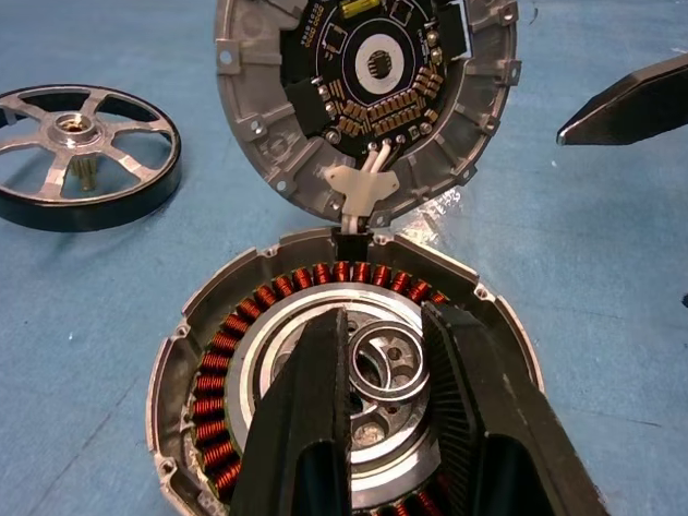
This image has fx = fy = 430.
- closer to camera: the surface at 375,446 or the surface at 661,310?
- the surface at 375,446
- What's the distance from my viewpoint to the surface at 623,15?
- around 30 centimeters
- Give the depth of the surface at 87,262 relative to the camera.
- around 17 centimeters
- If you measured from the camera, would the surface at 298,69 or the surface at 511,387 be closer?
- the surface at 511,387
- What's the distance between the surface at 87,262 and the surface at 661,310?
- around 22 centimeters
